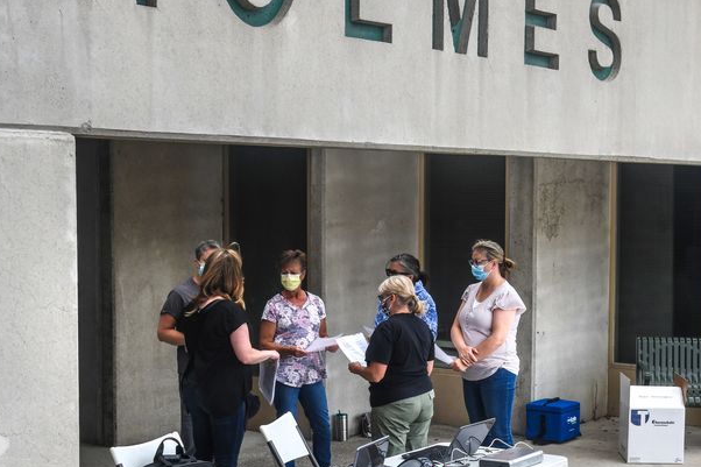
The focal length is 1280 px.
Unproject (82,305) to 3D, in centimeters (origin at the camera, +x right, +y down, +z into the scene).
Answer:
(-228, 62, 1101)

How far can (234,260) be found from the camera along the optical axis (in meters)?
7.79

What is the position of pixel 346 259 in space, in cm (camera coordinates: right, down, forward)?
(-4, 23, 1144)

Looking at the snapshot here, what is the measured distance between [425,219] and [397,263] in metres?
3.38

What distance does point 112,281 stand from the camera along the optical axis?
10778 millimetres

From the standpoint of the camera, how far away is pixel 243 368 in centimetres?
788

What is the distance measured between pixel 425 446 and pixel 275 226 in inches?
164

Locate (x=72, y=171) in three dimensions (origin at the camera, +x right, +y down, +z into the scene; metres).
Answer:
(-1.02, -0.22, 4.76)

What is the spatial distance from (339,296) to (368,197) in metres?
0.96

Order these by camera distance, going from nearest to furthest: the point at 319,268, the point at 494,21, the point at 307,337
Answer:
the point at 494,21
the point at 307,337
the point at 319,268

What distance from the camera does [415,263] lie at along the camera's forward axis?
368 inches

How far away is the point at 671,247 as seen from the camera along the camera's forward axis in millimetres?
12174

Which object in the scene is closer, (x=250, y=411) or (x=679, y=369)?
(x=250, y=411)

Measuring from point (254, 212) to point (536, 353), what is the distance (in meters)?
2.86

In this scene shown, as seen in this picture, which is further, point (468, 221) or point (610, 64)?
point (468, 221)

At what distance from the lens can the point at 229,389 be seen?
785 centimetres

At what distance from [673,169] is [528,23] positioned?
16.6 feet

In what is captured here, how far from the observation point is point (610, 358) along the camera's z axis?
1233 cm

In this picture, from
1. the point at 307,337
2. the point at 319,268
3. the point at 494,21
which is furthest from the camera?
the point at 319,268

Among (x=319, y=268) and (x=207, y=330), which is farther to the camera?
(x=319, y=268)

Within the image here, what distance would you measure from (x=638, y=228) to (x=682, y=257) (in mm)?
514

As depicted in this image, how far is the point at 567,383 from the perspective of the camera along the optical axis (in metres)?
11.8

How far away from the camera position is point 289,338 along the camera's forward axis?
29.4ft
